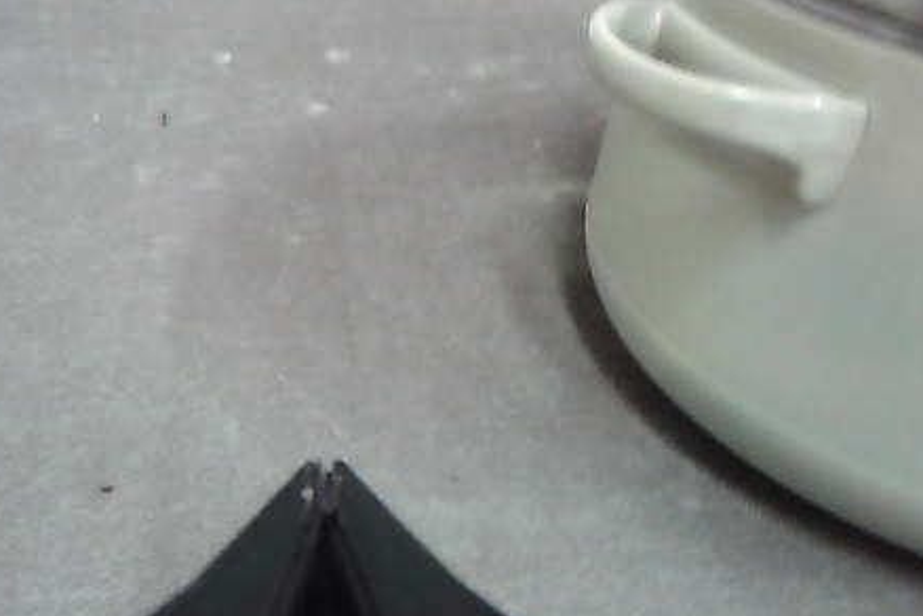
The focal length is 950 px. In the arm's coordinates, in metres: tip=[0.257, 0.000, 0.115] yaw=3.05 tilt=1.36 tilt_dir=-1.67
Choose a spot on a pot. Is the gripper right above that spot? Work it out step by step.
Pot: at (782, 216)
Going straight down, the gripper lands: below the picture
Error right in the picture ~ 0.108 m
Error up in the picture ~ 0.104 m
Picture right, in the arm's axes = (cos(yaw), sin(yaw)) = (cos(3.05), sin(3.05)) = (-0.996, 0.091)
Picture up, in the arm's axes = (-sin(yaw), cos(yaw)) = (-0.091, -0.996)
Move = error right * picture right + error up * picture up = 0.108 * (-0.996, 0.091) + 0.104 * (-0.091, -0.996) = (-0.117, -0.094) m
Target = tip + move = (0.257, 0.000) + (-0.117, -0.094) = (0.140, -0.094) m
Length of the move = sqrt((-0.117)**2 + (-0.094)**2) = 0.150 m
Lined up (within 0.02 m)? 0.150 >= 0.02, so no
